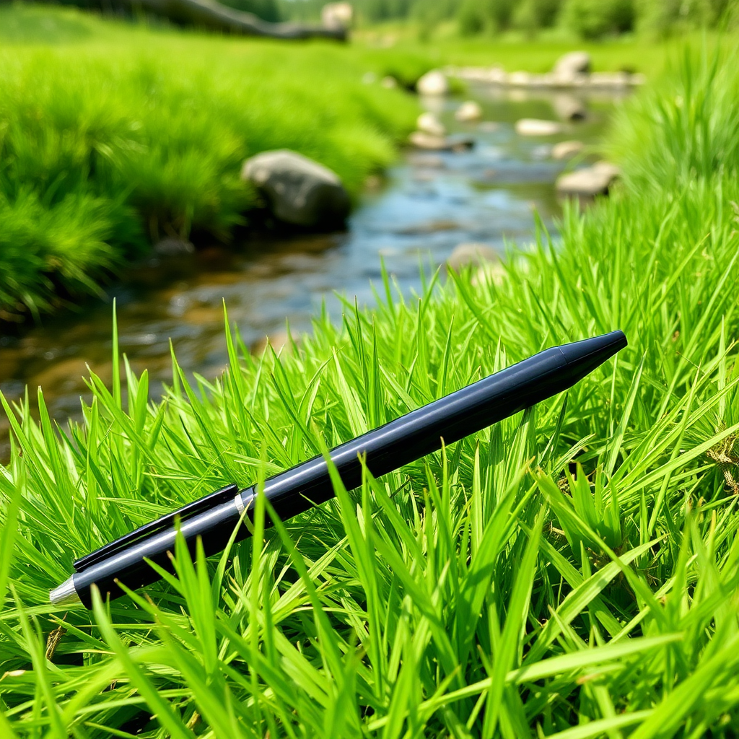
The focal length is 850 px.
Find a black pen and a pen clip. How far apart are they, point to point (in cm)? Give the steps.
Black pen: pixel (346, 460), depth ~ 18.6 cm
Pen clip: pixel (156, 526), depth ~ 18.7 cm
Gap in the image plane ~ 4.4 cm
Depth gap = 18.7 - 18.6 = 0.1 cm
Total distance = sqrt(gap in the image plane**2 + depth gap**2) = sqrt(4.4**2 + 0.1**2) = 4.4 cm
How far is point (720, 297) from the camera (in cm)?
26.5
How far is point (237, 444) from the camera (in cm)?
22.8
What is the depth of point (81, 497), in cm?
22.2
